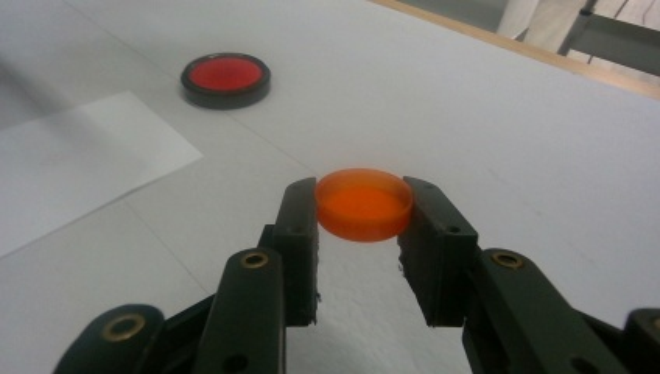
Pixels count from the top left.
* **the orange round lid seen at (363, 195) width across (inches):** 0.9
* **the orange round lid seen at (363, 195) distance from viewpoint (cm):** 8.5
